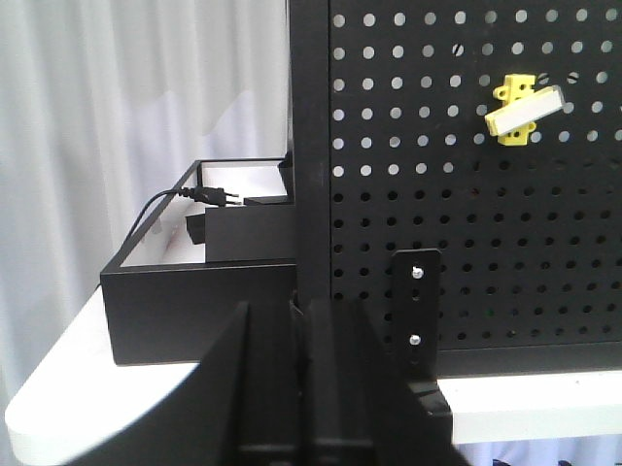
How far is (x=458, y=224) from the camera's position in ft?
0.946

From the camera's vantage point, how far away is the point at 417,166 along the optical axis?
278mm

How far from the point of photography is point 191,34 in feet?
3.114

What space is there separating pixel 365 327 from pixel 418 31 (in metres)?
0.204

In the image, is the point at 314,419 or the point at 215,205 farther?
the point at 215,205

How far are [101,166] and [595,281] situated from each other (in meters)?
0.964

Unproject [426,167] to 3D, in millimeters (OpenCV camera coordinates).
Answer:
(73, -26, 278)

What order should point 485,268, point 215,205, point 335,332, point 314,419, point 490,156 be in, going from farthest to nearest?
point 215,205
point 485,268
point 490,156
point 335,332
point 314,419

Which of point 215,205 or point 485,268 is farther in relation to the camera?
point 215,205

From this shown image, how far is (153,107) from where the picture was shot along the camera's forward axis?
100.0 cm

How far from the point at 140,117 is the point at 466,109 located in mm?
849

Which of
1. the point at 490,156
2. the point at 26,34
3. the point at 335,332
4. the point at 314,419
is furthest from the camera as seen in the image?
the point at 26,34

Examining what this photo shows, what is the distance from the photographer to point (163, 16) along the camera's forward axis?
0.942 m

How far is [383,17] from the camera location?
253mm

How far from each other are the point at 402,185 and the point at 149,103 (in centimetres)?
83.4

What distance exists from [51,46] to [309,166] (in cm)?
88.4

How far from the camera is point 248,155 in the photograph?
1.028 metres

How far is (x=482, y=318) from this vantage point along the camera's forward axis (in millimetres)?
308

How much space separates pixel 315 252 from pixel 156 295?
4.67 inches

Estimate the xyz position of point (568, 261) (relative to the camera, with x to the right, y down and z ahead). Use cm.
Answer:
(16.5, 3.0, 29.7)

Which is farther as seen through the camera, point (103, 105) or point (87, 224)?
point (87, 224)

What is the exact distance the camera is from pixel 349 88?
263 mm

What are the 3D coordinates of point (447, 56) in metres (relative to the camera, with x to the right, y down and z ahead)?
(0.080, -0.085, 0.260)
